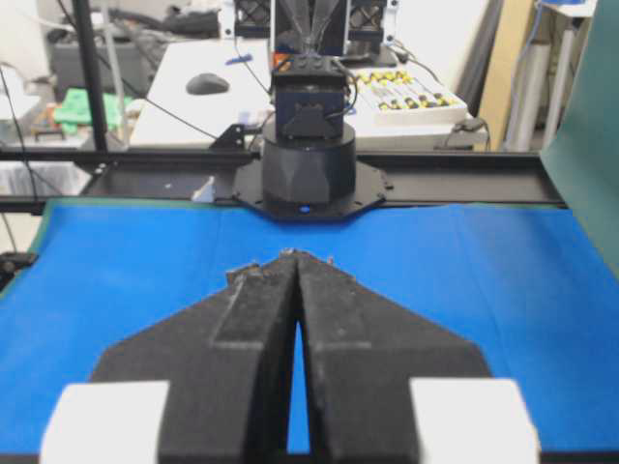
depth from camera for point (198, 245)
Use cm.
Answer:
It's 74.0 cm away.
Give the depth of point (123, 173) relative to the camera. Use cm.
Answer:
91.6 cm or so.
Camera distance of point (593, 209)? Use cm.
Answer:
It's about 76.7 cm away.
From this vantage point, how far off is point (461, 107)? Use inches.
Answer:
Its depth is about 48.3 in.
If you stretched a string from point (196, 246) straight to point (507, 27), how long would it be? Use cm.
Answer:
244.9 cm
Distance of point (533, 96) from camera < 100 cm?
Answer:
No
